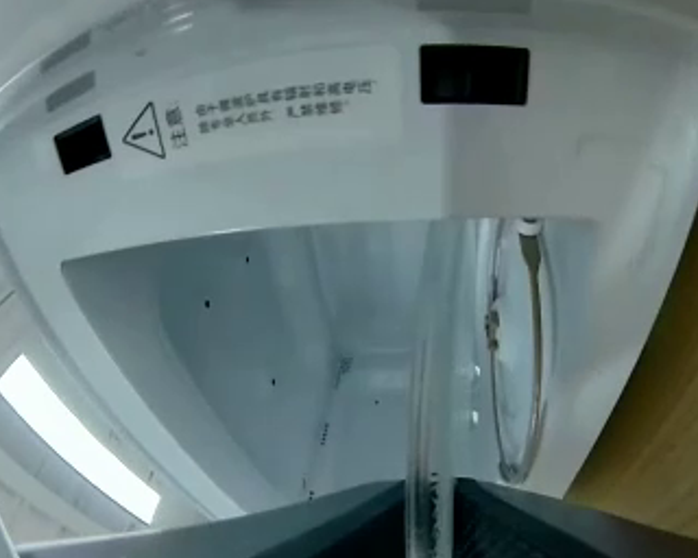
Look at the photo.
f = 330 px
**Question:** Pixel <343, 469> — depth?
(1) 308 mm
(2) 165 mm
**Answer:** 1

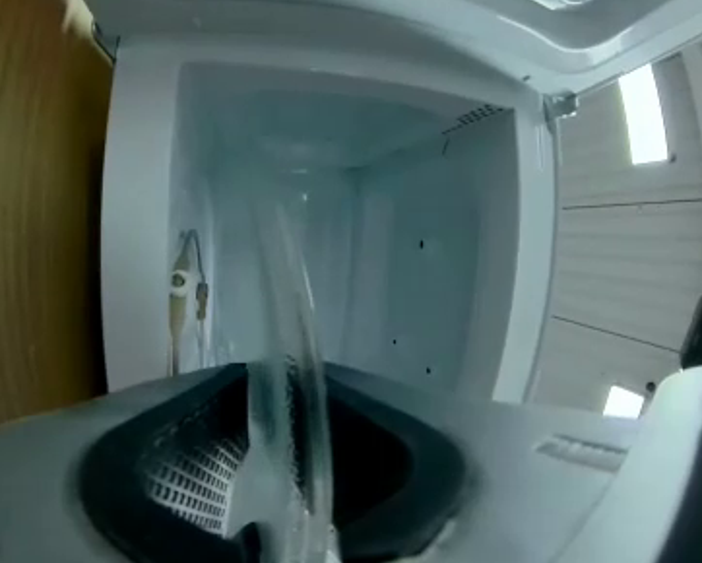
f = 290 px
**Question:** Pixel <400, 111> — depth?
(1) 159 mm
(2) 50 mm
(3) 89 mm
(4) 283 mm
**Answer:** 1

